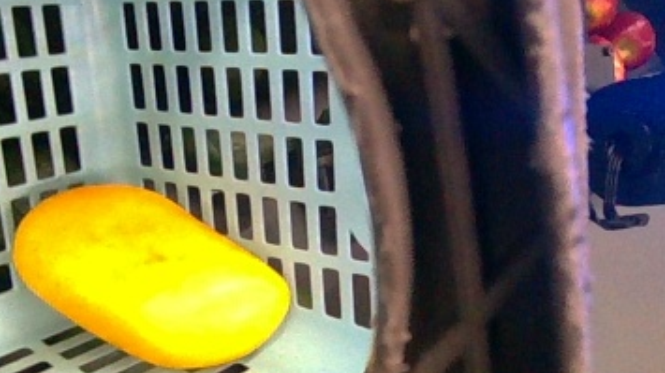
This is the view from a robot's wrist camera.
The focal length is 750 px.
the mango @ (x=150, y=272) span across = 62 mm
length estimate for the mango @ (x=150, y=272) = 106 mm
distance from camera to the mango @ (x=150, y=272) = 295 mm
